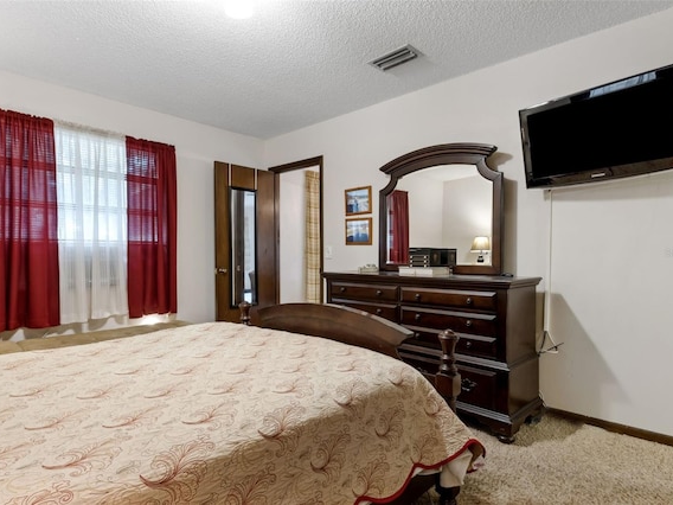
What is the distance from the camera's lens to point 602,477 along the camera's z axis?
2.01 m

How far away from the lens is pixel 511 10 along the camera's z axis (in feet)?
7.76

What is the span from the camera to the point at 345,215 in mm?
4156

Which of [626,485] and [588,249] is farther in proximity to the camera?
[588,249]

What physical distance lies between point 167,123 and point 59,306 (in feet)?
6.90

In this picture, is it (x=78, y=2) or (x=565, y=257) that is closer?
(x=78, y=2)

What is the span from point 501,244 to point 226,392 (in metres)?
2.43

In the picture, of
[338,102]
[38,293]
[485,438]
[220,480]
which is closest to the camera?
[220,480]

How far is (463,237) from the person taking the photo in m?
3.14

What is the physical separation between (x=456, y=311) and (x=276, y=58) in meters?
2.29

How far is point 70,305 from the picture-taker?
328 cm

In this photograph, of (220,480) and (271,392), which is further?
(271,392)

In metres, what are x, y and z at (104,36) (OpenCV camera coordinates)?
(-1.57, -1.47, 2.54)

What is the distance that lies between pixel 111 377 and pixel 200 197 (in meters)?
3.21

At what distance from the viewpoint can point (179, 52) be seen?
2.76m

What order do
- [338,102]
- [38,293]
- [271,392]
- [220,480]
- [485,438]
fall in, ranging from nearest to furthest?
1. [220,480]
2. [271,392]
3. [485,438]
4. [38,293]
5. [338,102]

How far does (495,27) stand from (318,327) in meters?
2.28

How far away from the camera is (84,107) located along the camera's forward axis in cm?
344

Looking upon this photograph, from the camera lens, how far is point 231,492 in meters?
0.88

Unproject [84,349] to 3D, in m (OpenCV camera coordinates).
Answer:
(-1.22, 0.47, 1.81)

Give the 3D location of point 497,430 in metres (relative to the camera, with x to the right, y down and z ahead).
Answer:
(1.02, 1.13, 2.43)

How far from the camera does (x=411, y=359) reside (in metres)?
2.86

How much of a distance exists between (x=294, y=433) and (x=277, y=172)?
4.18m
